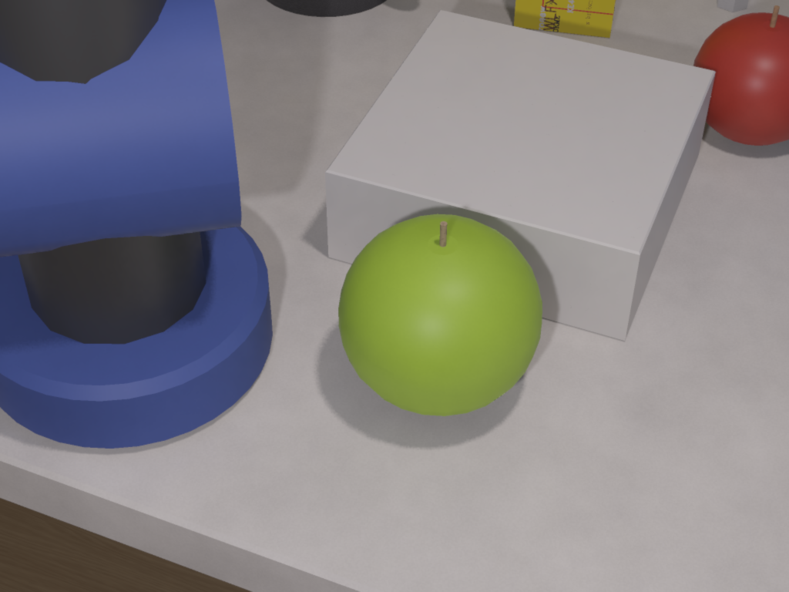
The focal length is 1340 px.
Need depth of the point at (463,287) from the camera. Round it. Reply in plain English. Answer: 48 cm or so.
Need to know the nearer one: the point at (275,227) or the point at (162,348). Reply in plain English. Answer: The point at (162,348) is closest.
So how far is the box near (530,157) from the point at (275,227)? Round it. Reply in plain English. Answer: Straight line: 12 cm.
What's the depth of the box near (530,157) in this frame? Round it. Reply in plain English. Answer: It's roughly 56 cm from the lens.
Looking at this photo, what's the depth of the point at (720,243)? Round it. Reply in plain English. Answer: Looks like 60 cm.
